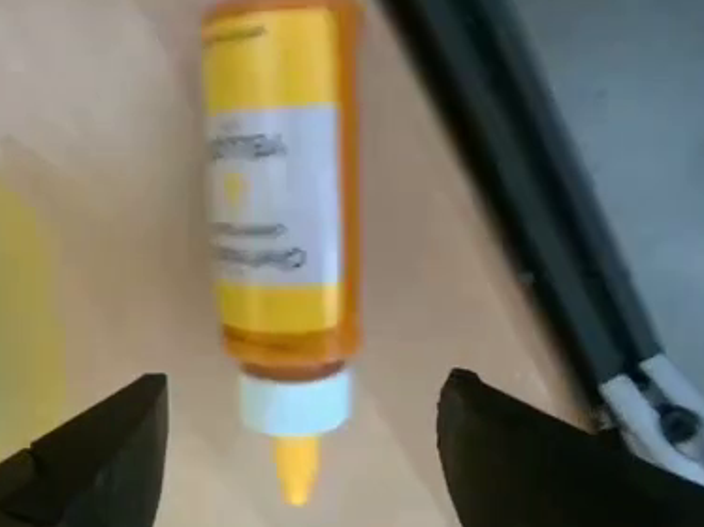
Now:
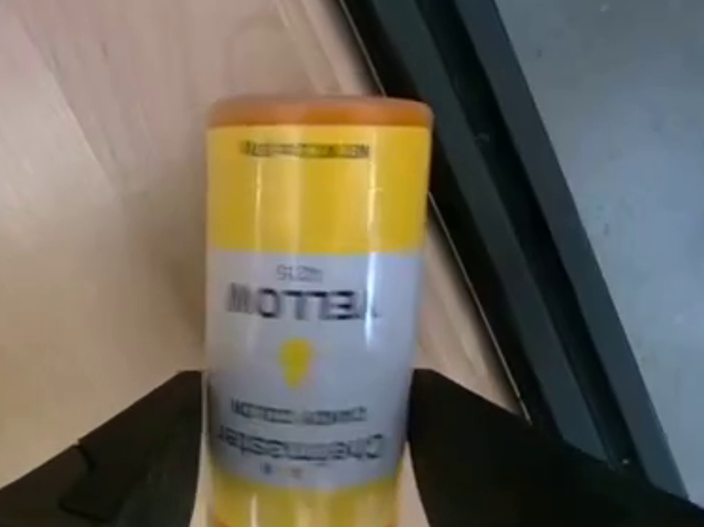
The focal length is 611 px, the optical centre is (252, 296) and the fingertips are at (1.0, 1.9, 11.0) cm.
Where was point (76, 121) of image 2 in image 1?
[153, 30]
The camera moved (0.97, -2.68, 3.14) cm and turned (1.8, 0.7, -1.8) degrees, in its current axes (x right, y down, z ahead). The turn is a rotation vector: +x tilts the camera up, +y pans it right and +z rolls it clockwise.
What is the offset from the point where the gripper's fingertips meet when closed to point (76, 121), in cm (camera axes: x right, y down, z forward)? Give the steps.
In image 1: (153, 30)
Lens distortion: small
Without the rotation = (153, 30) rotated by (-1.8, -0.7, 1.8) degrees = (155, 49)
Shift in x = 155 - 76 = 79 px
Pixels from centre = 155 - 252 = -97 px
Depth = (focal length × move right - pixels from centre × move ahead) / shift = (611 × 0.97 - (-97) × 3.14) / 79 = (592.67 - (-304.58)) / 79 = 897.25 / 79 = 11.4 cm
Right of the camera = (x - centre x) × depth / focal length = (76 - 252) × 11.4 / 611 = -3.3 cm
Down from the camera = (y - centre y) × depth / focal length = (121 - 296) × 11.4 / 611 = -3.3 cm
Offset = (right, down, depth) - fingertips = (-3.3, -3.3, 11.4) - (1.0, 1.9, 11.0) = (-4.3, -5.2, 0.4) cm
Between the fingers? no
